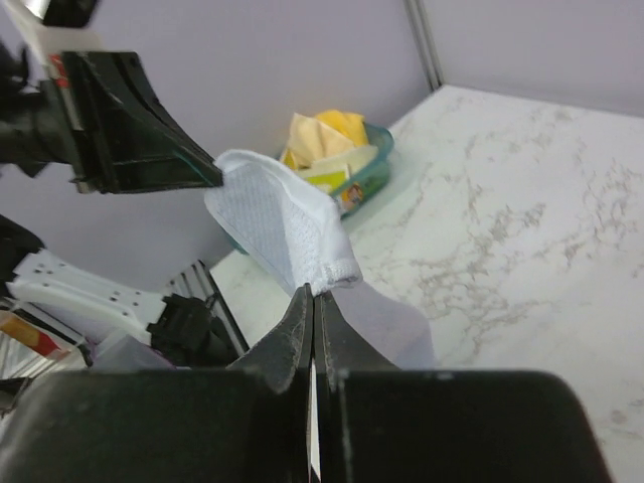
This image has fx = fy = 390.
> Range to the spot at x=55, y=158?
roughly 30.6 centimeters
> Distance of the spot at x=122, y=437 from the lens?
roughly 3.1 centimeters
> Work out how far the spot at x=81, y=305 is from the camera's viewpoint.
roughly 54.4 centimeters
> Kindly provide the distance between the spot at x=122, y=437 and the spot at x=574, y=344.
roughly 50.9 centimeters
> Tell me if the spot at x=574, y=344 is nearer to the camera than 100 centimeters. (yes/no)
yes
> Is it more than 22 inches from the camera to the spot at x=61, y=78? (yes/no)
no
